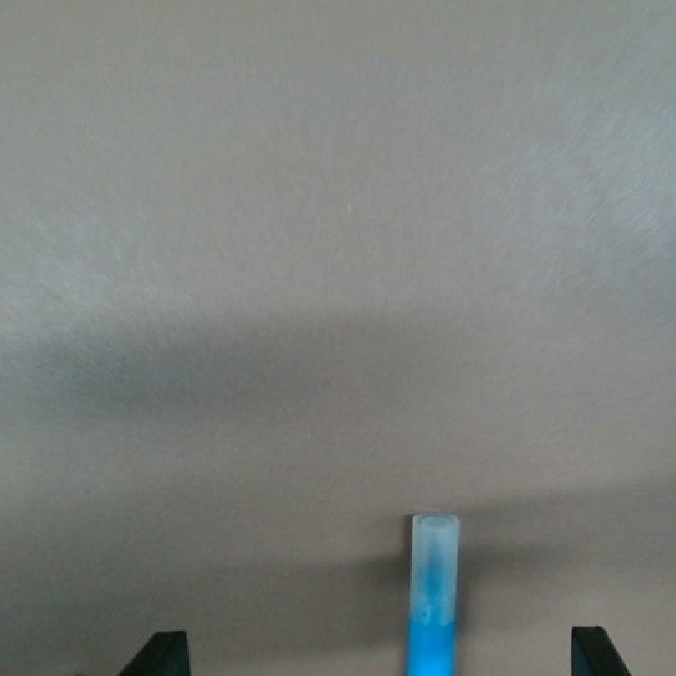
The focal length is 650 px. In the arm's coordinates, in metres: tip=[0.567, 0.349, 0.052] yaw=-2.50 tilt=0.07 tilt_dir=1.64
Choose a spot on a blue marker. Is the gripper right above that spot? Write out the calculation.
Blue marker: at (437, 534)
Going straight down, the gripper lands at: (396, 553)
Gap right in the image ≈ 0.014 m
Gap up in the image ≈ 0.009 m
Image right, in the arm's axes = (cos(yaw), sin(yaw)) = (cos(-2.50), sin(-2.50)) = (-0.801, -0.598)
Image up, in the arm's axes = (-sin(yaw), cos(yaw)) = (0.598, -0.801)
Move = gap right · image right + gap up · image up = 0.014 · (-0.801, -0.598) + 0.009 · (0.598, -0.801) = (-0.006, -0.016) m
Goal = tip + move = (0.567, 0.349) + (-0.006, -0.016) = (0.561, 0.333) m
Distance to move = √((-0.006)² + (-0.016)²) = 0.017 m
Lined up (within 0.02 m)? 0.017 < 0.02, so yes
